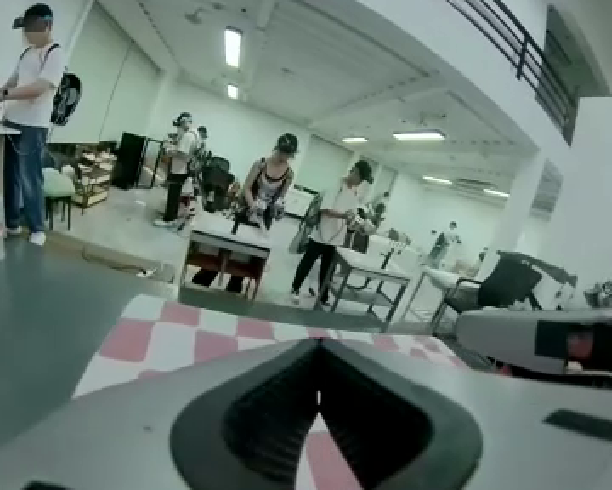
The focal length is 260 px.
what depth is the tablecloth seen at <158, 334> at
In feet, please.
1.1 ft
